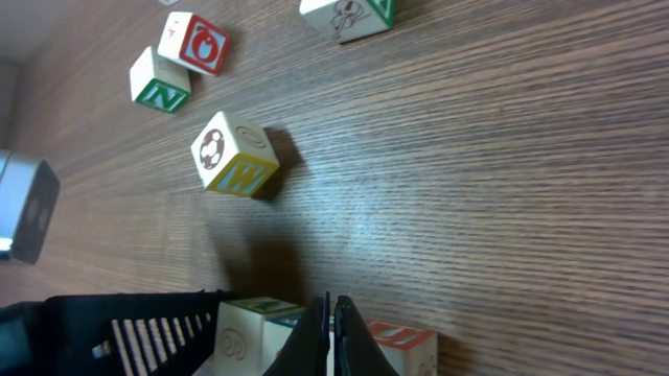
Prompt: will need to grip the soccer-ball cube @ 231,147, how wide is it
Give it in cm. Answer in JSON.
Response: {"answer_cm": 4.1}

